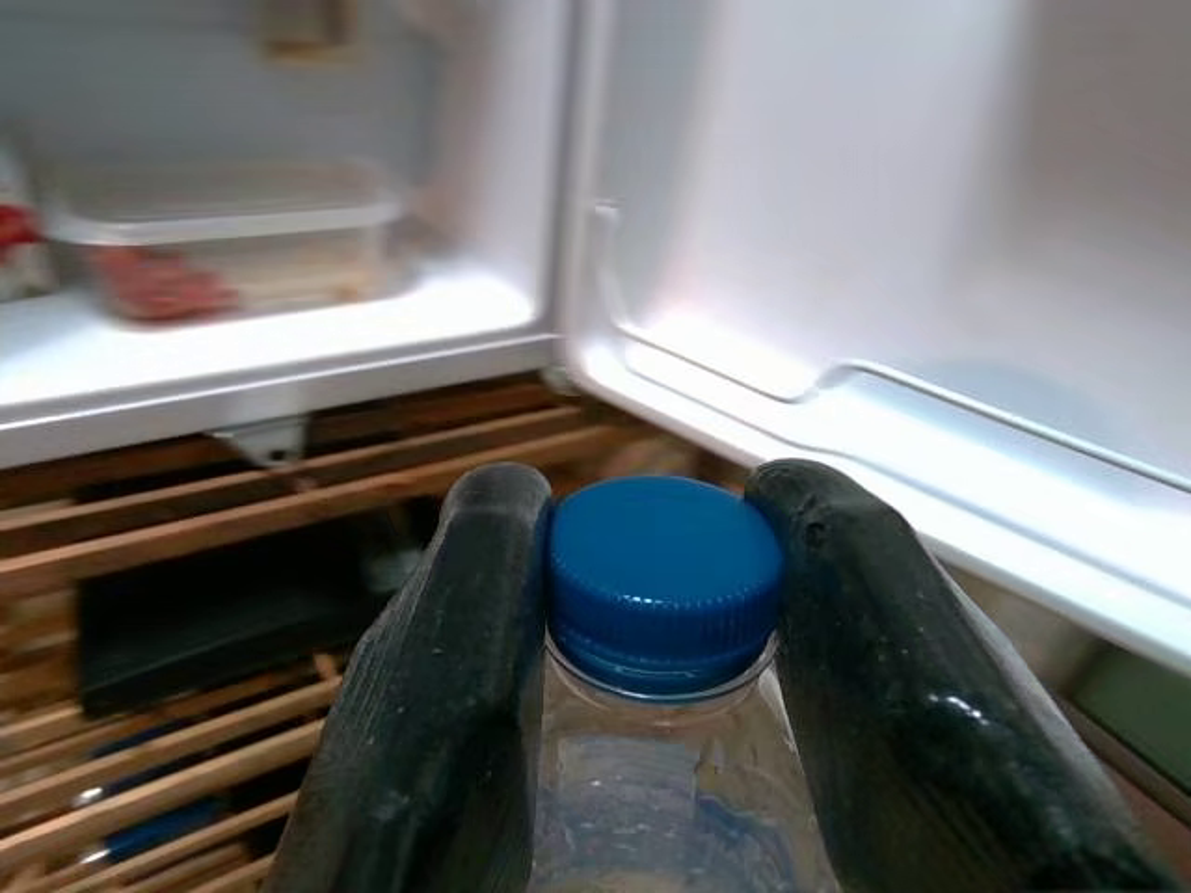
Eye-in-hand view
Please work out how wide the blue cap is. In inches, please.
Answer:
1.0
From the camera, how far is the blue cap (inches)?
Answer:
3.1
